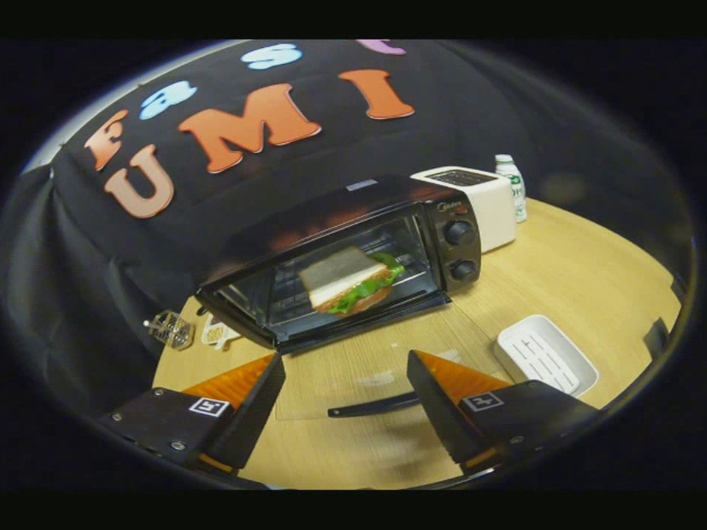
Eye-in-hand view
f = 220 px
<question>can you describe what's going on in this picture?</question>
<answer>a gripper with black and orange fingers is facing a wooden table with a black oven on it, and there's a sandwich with lettuce at the oven. a white appliance, a bottle and a white slotted tray are also on the table. behind it all is a dark cloth with big colourful letters on it.</answer>
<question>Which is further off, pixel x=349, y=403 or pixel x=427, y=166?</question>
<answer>Pixel x=427, y=166</answer>
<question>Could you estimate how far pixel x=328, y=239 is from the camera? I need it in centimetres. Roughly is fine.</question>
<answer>22 centimetres</answer>
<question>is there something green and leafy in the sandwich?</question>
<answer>yes, there's green lettuce sticking out of it.</answer>
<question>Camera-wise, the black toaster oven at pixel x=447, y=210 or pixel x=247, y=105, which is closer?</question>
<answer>The black toaster oven at pixel x=447, y=210</answer>
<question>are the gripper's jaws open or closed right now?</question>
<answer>open, with nothing between them</answer>
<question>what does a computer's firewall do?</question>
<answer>blocks unwanted network traffic</answer>
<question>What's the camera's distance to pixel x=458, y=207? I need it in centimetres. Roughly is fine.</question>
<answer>21 centimetres</answer>
